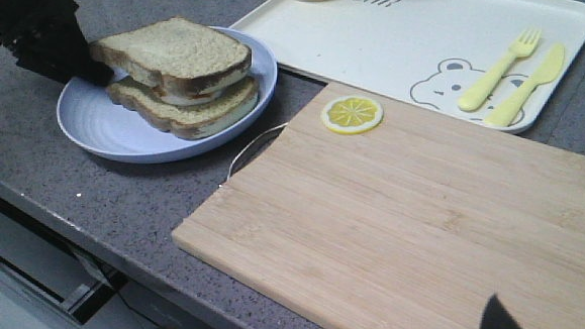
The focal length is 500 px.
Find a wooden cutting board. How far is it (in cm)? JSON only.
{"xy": [385, 232], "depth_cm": 38.0}
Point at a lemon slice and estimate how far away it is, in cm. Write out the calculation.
Position in the image: (349, 114)
Edge pixels: (320, 115), (382, 115)
Apparent size = 382 − 320 = 62 px
Physical size ≈ 5.9 cm
Depth = focal length × physical size / apparent size = 500 × 5.9 / 62 = 47.6 cm
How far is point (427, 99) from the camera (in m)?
0.506
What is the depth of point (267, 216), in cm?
40.1
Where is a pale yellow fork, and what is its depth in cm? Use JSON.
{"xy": [523, 45], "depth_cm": 54.2}
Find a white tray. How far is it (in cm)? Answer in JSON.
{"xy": [411, 46], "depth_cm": 57.3}
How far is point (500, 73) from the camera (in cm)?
51.1
